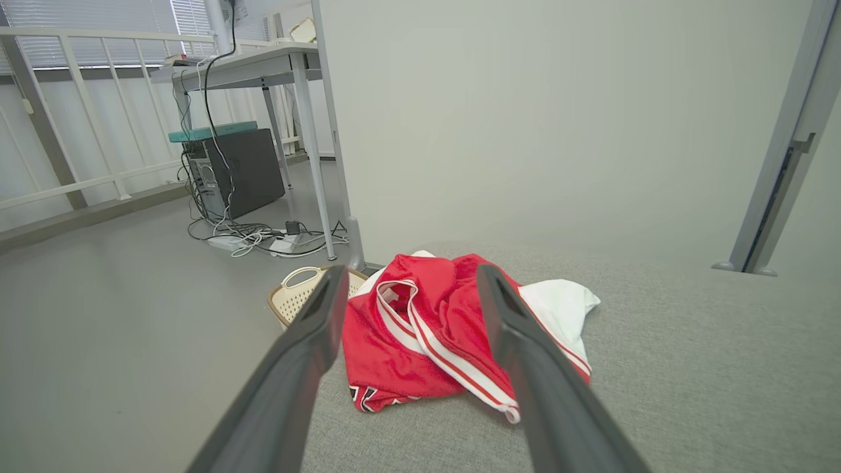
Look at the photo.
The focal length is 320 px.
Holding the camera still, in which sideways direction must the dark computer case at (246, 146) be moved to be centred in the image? Right
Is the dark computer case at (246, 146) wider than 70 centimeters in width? No
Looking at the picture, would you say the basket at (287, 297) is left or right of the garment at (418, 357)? Left
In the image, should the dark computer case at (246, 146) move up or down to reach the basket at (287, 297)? Down
